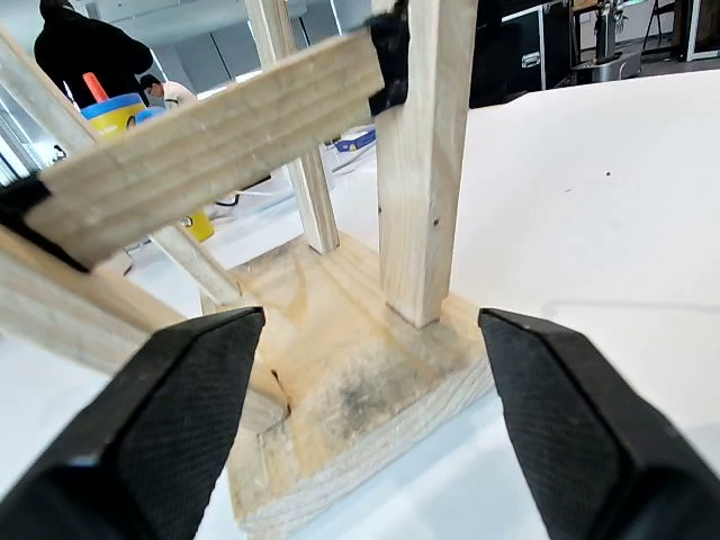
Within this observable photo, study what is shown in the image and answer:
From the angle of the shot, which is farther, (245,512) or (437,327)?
(437,327)

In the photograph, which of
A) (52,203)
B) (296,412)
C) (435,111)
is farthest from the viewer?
(296,412)

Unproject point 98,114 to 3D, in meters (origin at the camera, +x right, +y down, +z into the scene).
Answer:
(-0.344, -0.231, 0.435)

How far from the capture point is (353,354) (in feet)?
0.528

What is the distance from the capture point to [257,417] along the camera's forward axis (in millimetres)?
133

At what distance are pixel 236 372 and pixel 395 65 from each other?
0.100 metres

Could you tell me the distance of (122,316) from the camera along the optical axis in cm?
8.9

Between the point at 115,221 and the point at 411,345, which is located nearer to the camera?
the point at 115,221

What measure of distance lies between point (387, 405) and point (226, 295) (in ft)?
0.531

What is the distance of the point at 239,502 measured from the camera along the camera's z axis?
119 mm

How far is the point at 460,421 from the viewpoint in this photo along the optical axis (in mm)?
143

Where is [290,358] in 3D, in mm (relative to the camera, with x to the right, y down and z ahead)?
(-39, 33, 174)

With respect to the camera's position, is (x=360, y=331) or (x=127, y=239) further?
(x=360, y=331)

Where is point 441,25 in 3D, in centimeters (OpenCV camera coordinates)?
(2.0, -7.4, 9.4)

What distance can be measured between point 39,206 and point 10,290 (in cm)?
2.1

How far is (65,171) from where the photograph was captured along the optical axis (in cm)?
8.0

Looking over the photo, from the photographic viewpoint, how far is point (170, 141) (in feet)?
0.289

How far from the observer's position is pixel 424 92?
105 millimetres

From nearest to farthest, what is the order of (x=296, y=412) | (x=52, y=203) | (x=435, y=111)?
1. (x=52, y=203)
2. (x=435, y=111)
3. (x=296, y=412)

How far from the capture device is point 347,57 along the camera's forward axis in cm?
9.8

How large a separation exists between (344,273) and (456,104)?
0.462 feet

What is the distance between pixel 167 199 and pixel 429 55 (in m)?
0.084

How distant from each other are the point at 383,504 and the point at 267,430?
5.3 centimetres
